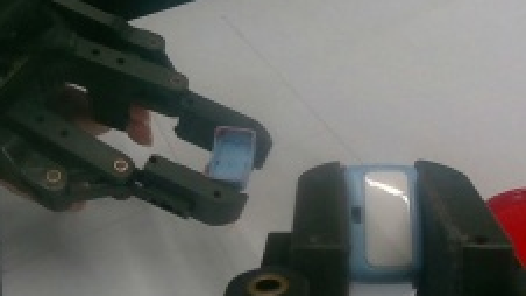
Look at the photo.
How wide should I open the fingers to get around the cap?
Answer:
1.6 cm
Range to the pale blue box?
Answer:
9.2 cm
What's the camera's distance to the cap?
Answer:
20.3 cm
Calculate the distance from the pale blue box at (380, 231) to the cap at (231, 150).
Answer:
12.4 cm
